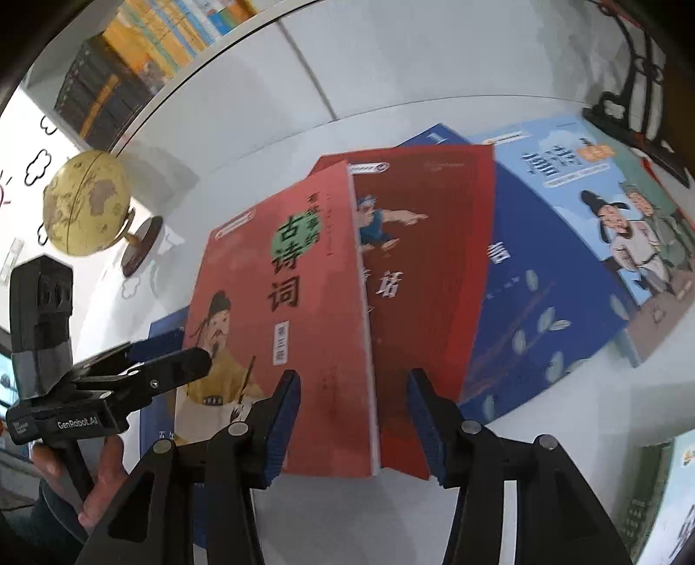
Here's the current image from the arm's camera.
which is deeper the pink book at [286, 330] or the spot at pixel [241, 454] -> the pink book at [286, 330]
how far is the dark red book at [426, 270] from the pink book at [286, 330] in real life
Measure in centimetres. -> 8.9 cm
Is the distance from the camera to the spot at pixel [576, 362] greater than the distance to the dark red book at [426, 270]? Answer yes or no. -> no
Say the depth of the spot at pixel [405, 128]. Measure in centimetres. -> 24.7 cm
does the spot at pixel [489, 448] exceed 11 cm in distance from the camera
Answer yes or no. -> no
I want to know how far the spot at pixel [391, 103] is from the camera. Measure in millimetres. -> 287 mm
